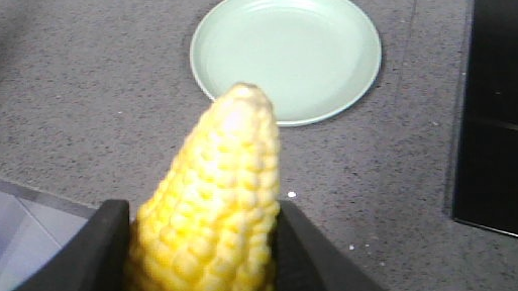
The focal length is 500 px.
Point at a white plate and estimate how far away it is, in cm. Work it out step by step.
Position in the image: (296, 39)
Edge pixels: (203, 18), (371, 83)
Apparent span = sqrt((371 - 203)^2 + (83 - 18)^2) = 180 px
Actual span ≈ 19.4 cm
Depth = focal length * actual span / apparent span = 500 * 19.4 / 180 = 53.9 cm
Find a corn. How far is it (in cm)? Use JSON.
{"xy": [199, 269], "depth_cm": 9.8}
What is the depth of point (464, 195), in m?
0.44
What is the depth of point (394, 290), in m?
0.40
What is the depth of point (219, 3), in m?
0.57
